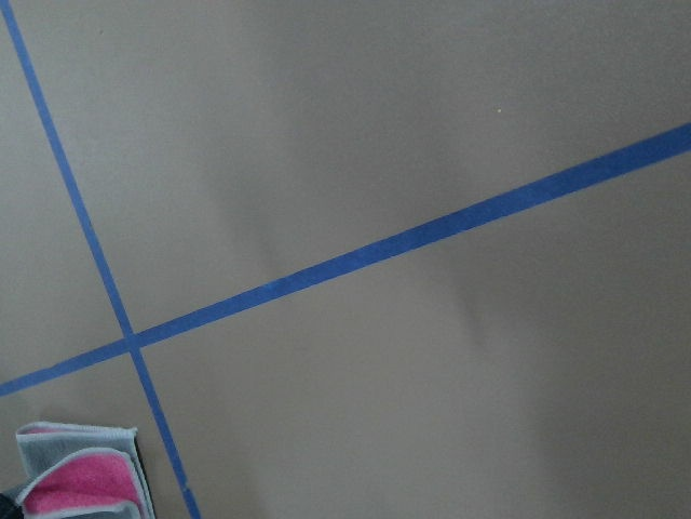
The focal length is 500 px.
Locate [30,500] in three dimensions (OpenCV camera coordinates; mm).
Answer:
(-240, 185, 377)

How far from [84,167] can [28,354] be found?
16.6 cm

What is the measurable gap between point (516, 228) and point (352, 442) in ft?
0.485

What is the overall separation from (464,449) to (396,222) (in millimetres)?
119

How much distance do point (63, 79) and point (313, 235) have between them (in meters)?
0.207

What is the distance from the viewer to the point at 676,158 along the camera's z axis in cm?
19.5

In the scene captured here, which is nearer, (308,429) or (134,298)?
(308,429)

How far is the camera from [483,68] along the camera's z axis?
0.220 metres

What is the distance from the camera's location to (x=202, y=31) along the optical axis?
277 mm

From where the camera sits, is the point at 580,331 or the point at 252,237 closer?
the point at 580,331

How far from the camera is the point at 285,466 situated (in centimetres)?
30.1

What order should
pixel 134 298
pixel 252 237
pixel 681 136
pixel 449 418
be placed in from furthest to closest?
1. pixel 134 298
2. pixel 252 237
3. pixel 449 418
4. pixel 681 136

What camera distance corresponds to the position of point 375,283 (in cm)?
25.8

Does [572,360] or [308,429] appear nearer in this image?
[572,360]

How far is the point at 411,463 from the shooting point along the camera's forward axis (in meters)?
0.265

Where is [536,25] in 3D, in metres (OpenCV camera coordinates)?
(0.080, -0.097, 0.208)

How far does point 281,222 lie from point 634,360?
0.182 meters

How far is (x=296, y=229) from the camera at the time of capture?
10.71 inches

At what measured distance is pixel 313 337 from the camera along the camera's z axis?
27.8 cm

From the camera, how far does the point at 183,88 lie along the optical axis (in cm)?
28.8

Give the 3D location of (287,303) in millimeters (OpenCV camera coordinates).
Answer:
(-33, 26, 282)

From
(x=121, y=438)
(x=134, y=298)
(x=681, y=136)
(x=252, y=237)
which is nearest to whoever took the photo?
(x=681, y=136)

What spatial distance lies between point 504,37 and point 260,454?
0.265 m
